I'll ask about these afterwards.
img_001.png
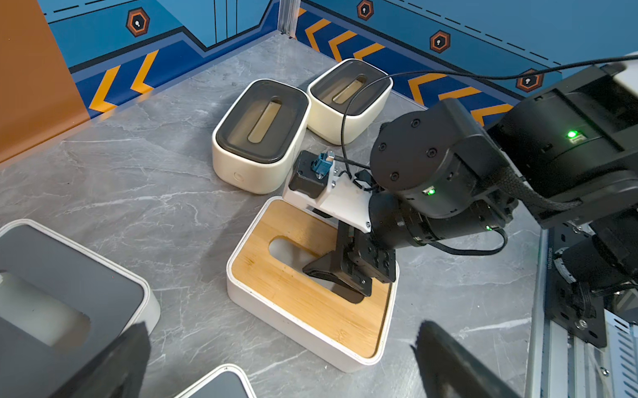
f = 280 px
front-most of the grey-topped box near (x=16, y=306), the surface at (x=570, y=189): surface at (x=570, y=189)
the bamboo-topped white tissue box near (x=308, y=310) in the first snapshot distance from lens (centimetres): 29.6
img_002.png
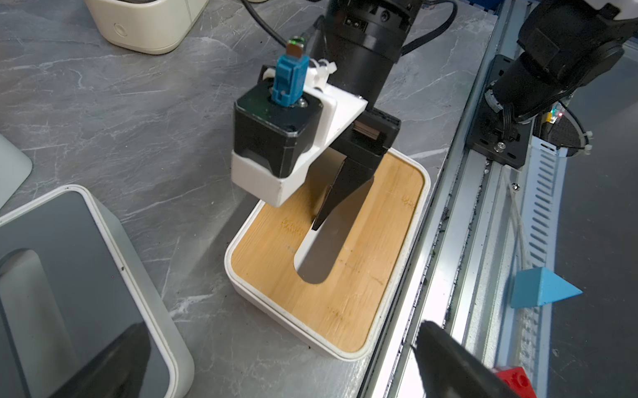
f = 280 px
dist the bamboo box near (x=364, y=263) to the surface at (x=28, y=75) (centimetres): 45.4
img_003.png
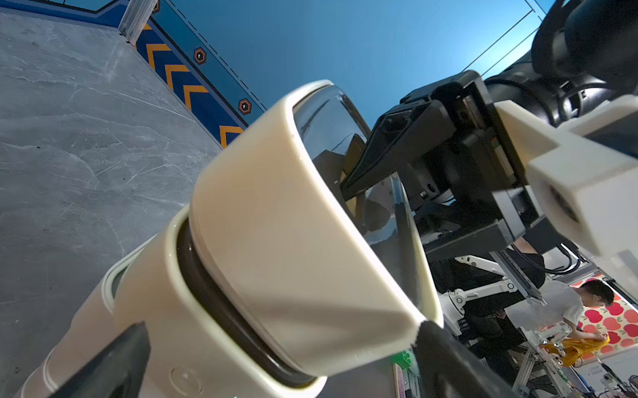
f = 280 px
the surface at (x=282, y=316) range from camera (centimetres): 11.0
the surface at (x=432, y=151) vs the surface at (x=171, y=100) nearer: surface at (x=432, y=151)
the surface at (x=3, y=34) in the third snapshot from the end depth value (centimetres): 29.8
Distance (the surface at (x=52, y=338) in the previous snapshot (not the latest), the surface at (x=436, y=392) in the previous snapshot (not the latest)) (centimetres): 23.0
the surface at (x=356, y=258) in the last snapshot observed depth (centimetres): 9.5
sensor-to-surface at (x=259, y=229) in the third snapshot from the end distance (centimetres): 33.3
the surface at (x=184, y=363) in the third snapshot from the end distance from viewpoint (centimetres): 28.9
